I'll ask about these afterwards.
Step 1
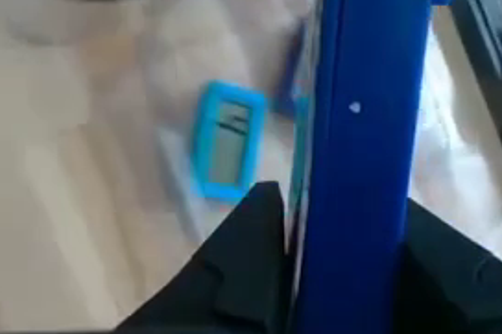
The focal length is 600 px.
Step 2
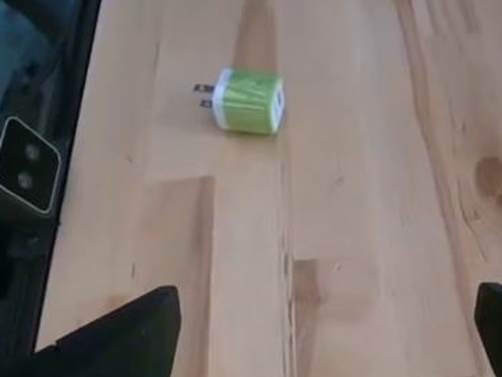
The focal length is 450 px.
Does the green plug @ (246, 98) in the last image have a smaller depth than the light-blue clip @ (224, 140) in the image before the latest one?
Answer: yes
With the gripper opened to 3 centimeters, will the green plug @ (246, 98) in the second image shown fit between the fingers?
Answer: no
